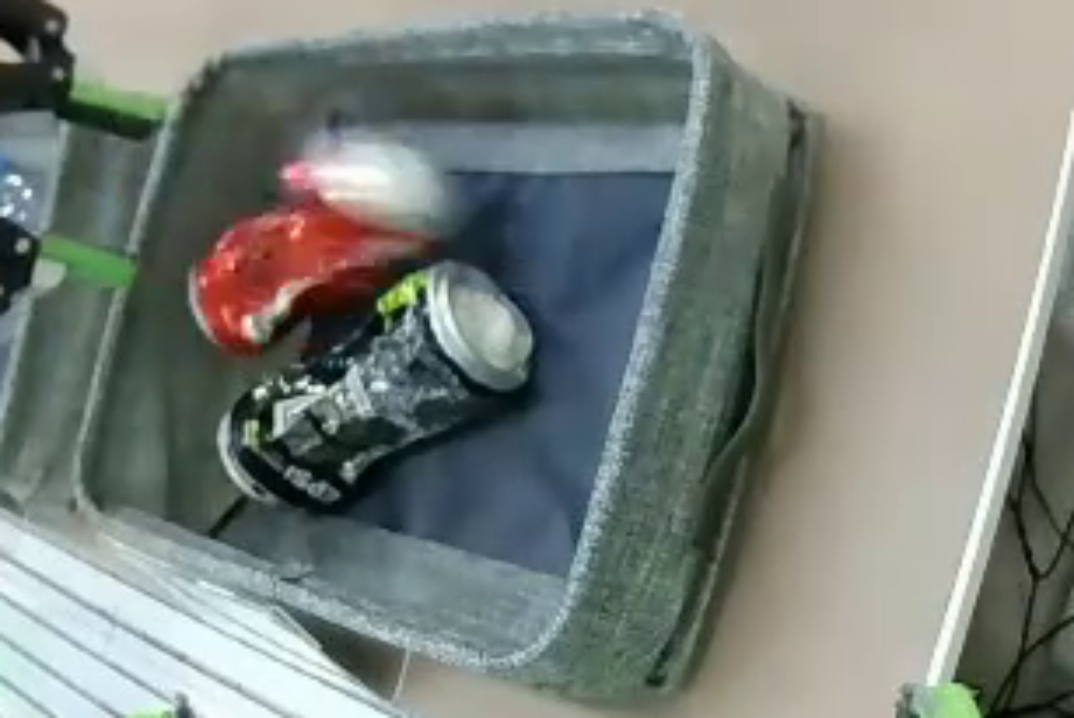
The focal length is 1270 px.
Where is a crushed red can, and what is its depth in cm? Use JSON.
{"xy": [278, 267], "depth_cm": 53.0}
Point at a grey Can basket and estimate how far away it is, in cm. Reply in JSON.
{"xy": [603, 632], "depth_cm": 40.0}
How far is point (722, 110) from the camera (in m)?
0.389
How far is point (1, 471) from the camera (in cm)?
60.9
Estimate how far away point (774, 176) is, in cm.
42.0
